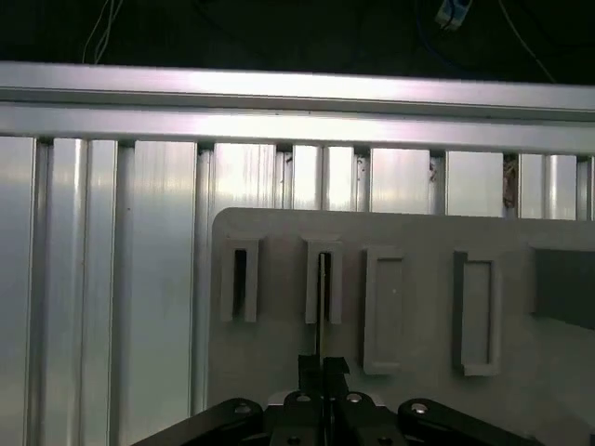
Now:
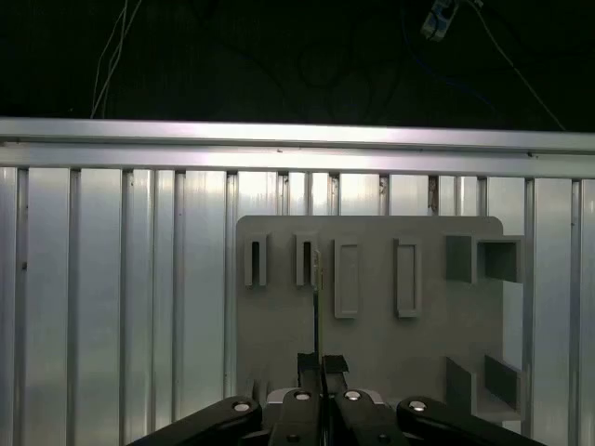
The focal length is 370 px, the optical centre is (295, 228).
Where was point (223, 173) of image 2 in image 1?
[193, 145]
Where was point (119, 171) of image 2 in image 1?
[32, 140]
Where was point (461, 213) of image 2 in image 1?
[552, 214]
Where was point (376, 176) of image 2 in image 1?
[424, 153]
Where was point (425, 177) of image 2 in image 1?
[498, 155]
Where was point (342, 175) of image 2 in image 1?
[374, 151]
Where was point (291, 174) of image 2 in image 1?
[296, 148]
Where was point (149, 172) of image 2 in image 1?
[78, 143]
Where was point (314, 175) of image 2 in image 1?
[332, 150]
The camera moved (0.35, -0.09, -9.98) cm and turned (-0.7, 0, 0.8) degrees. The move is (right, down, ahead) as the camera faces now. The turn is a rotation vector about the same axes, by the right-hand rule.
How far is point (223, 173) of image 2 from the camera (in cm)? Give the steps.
Same point in image 1: (193, 145)
Lens distortion: small
With the camera's turn undone = (193, 145) rotated by (0.7, 0, -0.8) degrees = (192, 142)
Parallax in x = 192 − 223 = -31 px
Pixels from centre = 192 − 295 = -103 px
Depth = (focal length × move right − pixels from centre × move ahead) ÷ parallax = (370 × 0.35 − (-103) × (-9.98)) ÷ (-31) = (129.5 − 1027.94) ÷ (-31) = -898.44 ÷ (-31) = 29.0 cm
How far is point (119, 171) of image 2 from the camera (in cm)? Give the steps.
Same point in image 1: (32, 140)
Lens distortion: small
With the camera's turn undone = (32, 140) rotated by (0.7, 0, -0.8) degrees = (30, 139)
Parallax in x = 30 − 119 = -89 px
Pixels from centre = 30 − 295 = -265 px
Depth = (focal length × move right − pixels from centre × move ahead) ÷ parallax = (370 × 0.35 − (-265) × (-9.98)) ÷ (-89) = (129.5 − 2644.7) ÷ (-89) = -2515.2 ÷ (-89) = 28.3 cm
